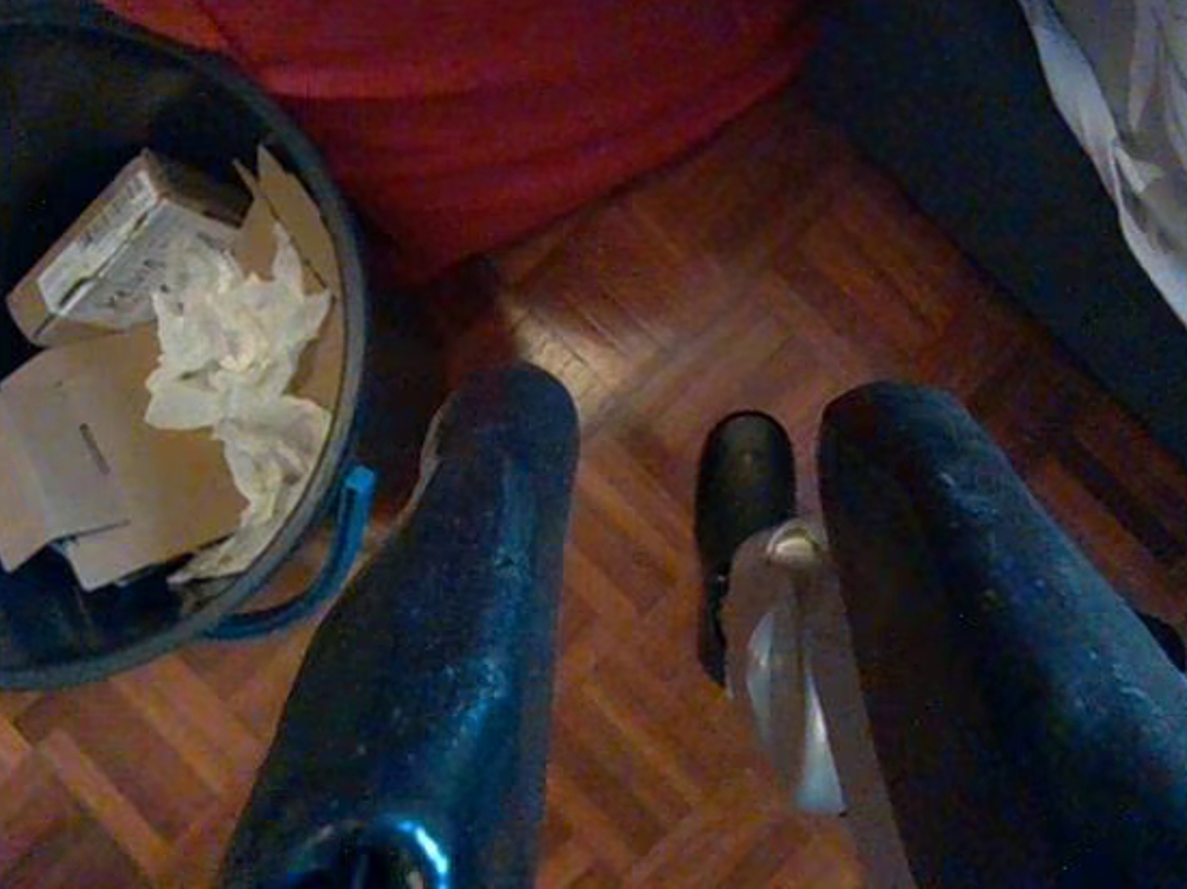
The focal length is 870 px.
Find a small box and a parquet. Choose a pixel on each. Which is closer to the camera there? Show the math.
Small box: at (93, 285), depth ≈ 50.6 cm
Parquet: at (765, 275), depth ≈ 64.8 cm
Comparison: 50.6 < 64.8
Closer: small box
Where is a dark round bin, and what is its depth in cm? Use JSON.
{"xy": [50, 102], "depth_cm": 44.7}
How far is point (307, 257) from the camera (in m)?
0.503
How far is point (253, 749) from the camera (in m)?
0.649
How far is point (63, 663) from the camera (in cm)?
37.7
